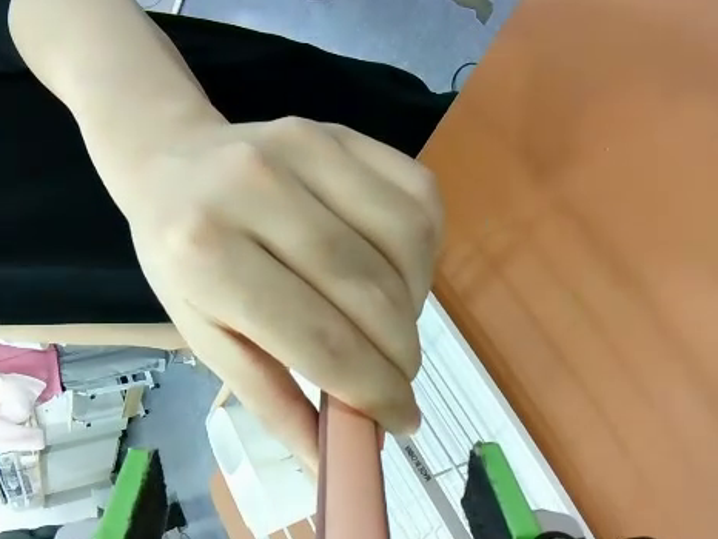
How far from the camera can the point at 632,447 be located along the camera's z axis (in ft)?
1.329

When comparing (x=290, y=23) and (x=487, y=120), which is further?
(x=290, y=23)

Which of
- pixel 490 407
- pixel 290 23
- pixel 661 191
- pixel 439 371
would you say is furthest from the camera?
pixel 290 23

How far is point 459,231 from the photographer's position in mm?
532

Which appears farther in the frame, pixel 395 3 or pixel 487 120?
pixel 395 3

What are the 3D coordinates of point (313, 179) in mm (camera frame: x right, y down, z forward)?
(-15, -30, 185)

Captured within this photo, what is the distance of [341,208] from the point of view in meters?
0.185

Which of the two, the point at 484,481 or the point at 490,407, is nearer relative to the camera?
the point at 484,481

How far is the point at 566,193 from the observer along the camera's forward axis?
43.9 cm

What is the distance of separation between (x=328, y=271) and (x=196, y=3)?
9.217 ft

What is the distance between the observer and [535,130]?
17.96 inches

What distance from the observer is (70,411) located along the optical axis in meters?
3.930

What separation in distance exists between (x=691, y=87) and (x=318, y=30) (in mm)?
1621

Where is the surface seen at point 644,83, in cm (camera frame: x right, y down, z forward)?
(21.5, -14.2, 37.3)

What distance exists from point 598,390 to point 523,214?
163 mm

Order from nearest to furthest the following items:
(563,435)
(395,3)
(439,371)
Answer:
(563,435) → (439,371) → (395,3)

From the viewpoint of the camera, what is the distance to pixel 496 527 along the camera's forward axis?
122 millimetres

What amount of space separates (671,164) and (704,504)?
0.260 metres

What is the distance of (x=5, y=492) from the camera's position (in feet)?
11.856

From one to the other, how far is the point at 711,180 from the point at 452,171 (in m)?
0.249

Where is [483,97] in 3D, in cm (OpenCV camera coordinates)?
(11.4, -15.8, 49.5)

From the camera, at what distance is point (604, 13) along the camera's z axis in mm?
389
